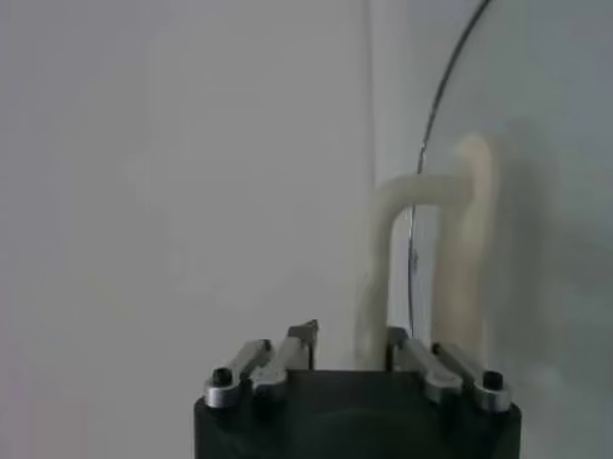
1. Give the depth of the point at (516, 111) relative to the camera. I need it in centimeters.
Roughly 18 cm from the viewpoint.
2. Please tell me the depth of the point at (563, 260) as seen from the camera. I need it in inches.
About 6 in from the camera.
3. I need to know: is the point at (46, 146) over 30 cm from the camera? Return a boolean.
true
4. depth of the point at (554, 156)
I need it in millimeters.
It's about 151 mm away.
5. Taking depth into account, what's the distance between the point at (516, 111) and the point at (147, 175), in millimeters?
Close to 421 mm.
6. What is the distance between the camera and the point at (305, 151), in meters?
Somewhere near 0.48 m.
